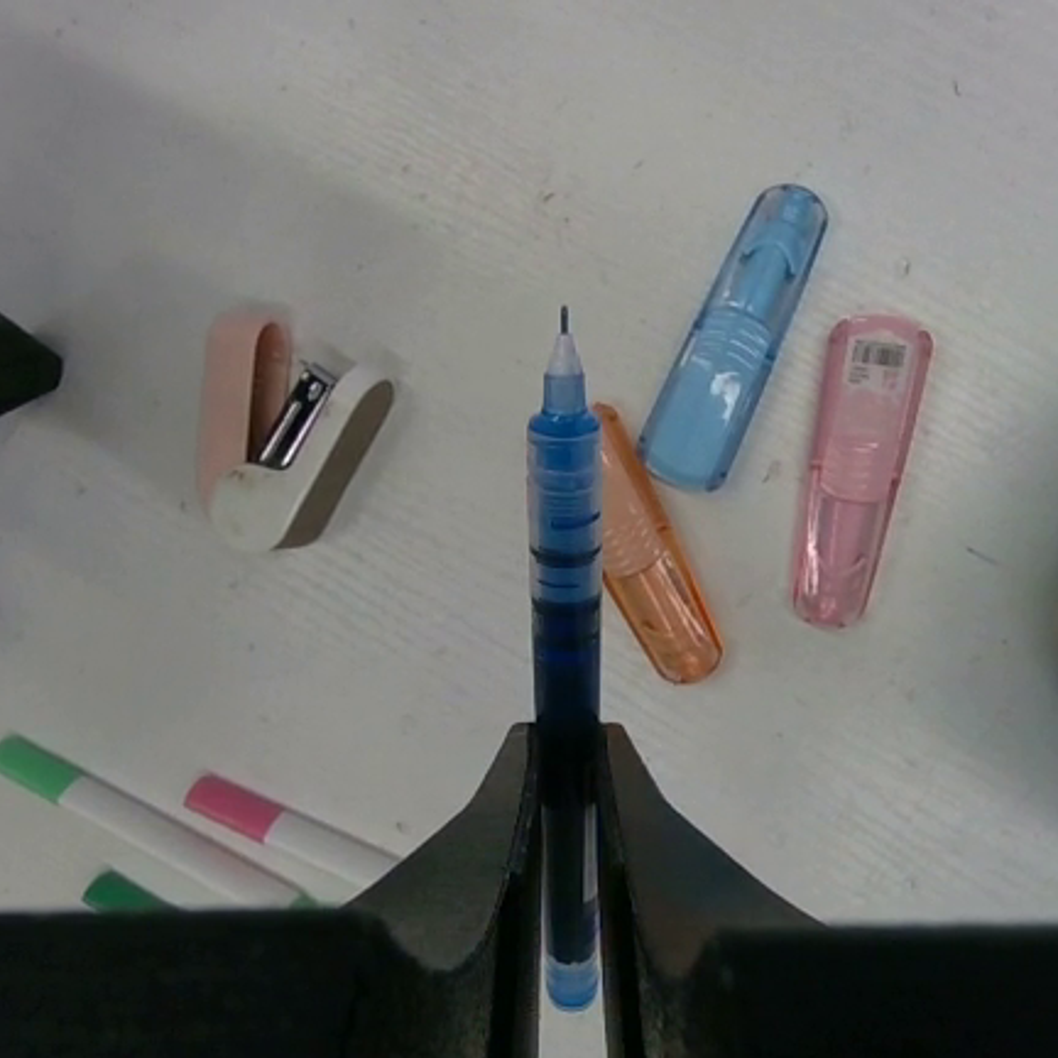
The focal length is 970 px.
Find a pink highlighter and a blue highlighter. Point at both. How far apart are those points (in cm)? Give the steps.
Pink highlighter: pixel (875, 356), depth ≈ 25.4 cm
Blue highlighter: pixel (706, 402), depth ≈ 26.3 cm
Offset across the image ≈ 4.5 cm
Depth offset = 26.3 − 25.4 = 0.9 cm
Total distance = √(offset across the image² + depth offset²) = √(4.5² + 0.9²) = 4.6 cm
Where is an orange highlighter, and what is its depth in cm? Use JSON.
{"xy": [647, 574], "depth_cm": 27.4}
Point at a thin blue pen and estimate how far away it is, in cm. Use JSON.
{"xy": [566, 434], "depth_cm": 11.5}
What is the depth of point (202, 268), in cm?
29.4
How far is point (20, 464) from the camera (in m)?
0.31
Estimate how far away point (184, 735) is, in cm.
31.8
